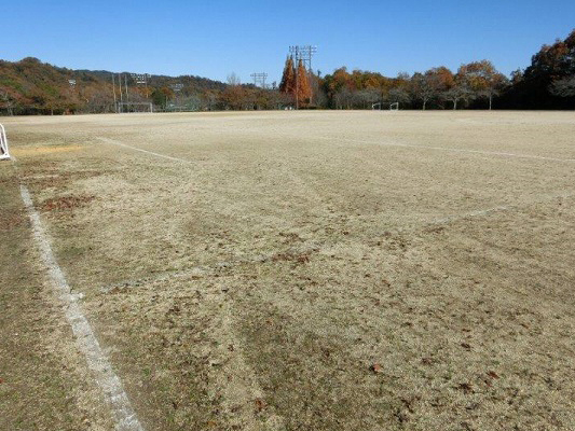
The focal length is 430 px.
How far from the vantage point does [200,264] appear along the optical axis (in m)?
3.65

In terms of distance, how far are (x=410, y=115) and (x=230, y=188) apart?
37931mm

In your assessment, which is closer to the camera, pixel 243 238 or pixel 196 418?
pixel 196 418

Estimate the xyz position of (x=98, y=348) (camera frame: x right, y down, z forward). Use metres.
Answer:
(-1.05, 0.74, 2.41)

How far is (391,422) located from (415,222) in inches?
127

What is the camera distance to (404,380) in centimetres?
212

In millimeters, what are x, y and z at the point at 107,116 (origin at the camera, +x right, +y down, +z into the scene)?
(-20025, -10974, 48139)

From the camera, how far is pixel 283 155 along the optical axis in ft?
36.1

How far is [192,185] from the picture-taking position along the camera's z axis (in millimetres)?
7115

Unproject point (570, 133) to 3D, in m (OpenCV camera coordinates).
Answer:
(11.00, -3.21, 16.79)

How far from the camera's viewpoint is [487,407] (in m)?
1.93

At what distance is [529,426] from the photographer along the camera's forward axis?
1.81 m

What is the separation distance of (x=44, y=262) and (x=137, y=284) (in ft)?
3.59

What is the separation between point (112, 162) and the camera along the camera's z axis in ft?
33.7

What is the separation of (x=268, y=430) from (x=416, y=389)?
2.43ft

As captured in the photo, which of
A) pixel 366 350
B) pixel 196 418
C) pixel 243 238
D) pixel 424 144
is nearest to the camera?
pixel 196 418

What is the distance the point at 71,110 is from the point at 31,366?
75447mm

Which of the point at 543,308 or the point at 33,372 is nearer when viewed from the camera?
the point at 33,372

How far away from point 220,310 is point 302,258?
1.12 meters

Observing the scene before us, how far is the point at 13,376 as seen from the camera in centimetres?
218

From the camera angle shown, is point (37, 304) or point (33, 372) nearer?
point (33, 372)

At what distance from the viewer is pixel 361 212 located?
5.27 m

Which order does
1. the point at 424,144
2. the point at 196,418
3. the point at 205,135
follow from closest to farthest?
the point at 196,418
the point at 424,144
the point at 205,135
